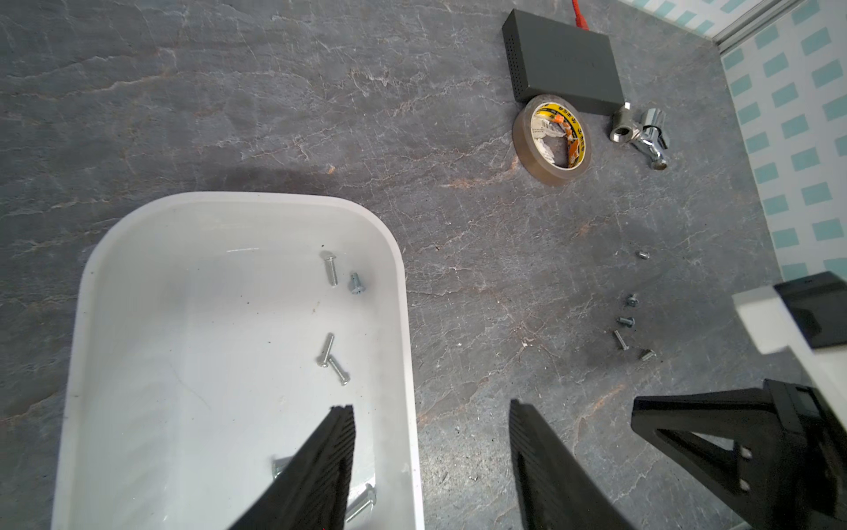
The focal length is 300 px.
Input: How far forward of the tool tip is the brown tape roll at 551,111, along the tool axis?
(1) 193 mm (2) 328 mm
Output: 2
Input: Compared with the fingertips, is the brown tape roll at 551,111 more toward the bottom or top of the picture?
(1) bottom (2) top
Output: 2
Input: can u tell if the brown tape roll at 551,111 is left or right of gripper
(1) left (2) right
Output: 2
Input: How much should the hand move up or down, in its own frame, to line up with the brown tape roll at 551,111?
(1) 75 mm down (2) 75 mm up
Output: 2
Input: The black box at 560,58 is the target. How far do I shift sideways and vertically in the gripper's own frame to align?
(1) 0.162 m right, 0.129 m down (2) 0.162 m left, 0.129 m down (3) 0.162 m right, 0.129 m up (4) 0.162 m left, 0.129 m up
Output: 3
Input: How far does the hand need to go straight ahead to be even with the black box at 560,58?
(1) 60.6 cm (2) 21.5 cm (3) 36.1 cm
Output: 3
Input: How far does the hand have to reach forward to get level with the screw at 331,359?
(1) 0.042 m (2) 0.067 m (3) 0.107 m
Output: 3
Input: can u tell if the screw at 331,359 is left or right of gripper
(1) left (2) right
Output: 1
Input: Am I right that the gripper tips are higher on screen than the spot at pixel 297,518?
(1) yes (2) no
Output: 1
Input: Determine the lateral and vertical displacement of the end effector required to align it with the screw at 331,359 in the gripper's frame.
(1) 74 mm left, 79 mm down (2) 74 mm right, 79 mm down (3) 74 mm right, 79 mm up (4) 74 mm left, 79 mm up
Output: 1
